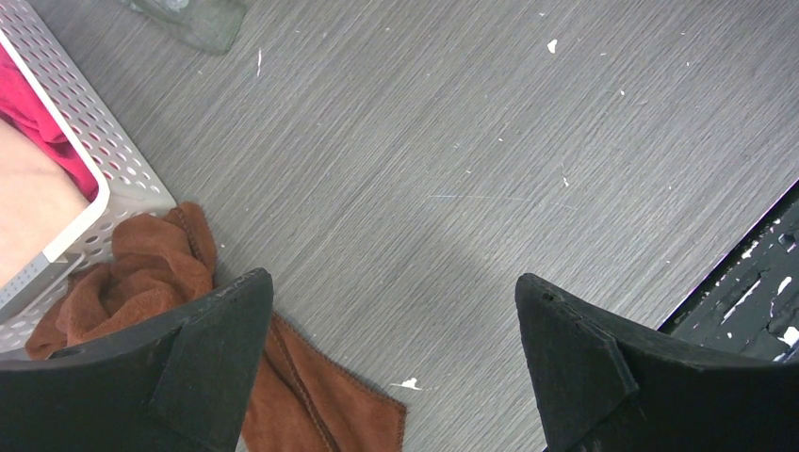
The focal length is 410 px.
Q1. Scanning this image left to right, as in English, would you reach the white basket @ (131, 195) after or before the centre?
A1. before

Q2. If you covered the half of the photo that doesn't show the part of the white basket @ (131, 195), which half would stay visible, right or left?
A2. left

